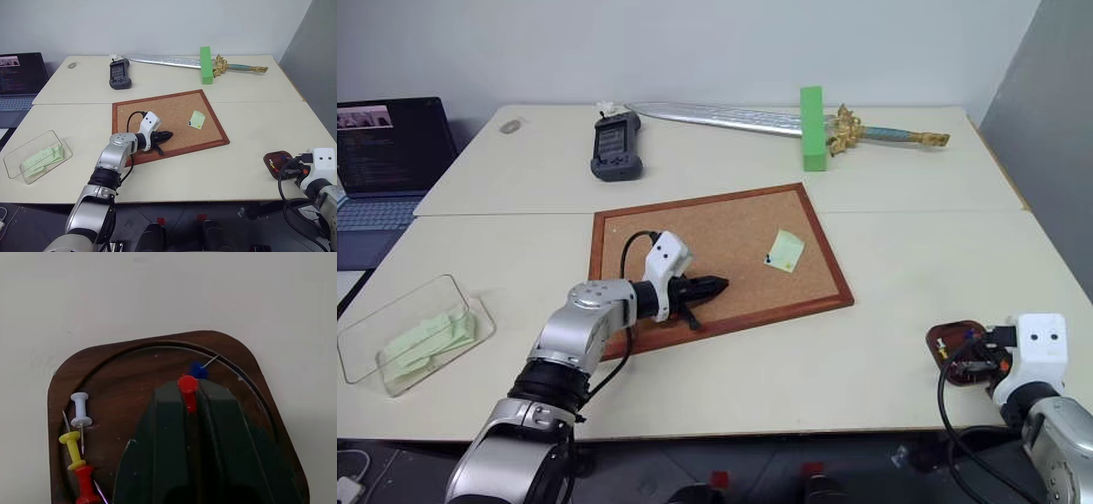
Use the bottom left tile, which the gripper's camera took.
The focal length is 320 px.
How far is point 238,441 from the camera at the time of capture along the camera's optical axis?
0.067 meters

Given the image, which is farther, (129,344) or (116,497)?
(129,344)

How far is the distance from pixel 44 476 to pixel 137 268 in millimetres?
118

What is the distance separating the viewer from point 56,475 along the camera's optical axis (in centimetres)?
11.5

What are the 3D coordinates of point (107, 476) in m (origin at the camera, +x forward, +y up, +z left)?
(0.115, -0.036, 0.022)

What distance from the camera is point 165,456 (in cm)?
6.2

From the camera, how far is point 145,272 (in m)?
0.174

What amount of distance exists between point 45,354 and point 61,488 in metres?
0.067

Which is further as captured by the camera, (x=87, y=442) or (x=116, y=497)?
(x=87, y=442)

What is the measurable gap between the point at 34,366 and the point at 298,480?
0.124 meters

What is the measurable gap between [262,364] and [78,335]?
93 mm

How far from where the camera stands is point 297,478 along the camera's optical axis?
12.2cm

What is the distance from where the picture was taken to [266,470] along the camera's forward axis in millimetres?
62

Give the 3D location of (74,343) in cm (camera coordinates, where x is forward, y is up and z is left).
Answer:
(15.3, 1.7, 4.6)

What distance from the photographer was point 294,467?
4.81 inches

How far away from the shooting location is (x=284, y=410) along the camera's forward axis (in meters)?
0.149

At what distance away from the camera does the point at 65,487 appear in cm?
11.4

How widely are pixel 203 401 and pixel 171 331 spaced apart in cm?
8.6

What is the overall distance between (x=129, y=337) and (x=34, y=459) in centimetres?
7.2

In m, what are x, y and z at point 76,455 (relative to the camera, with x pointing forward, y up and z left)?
(0.116, -0.029, 0.034)
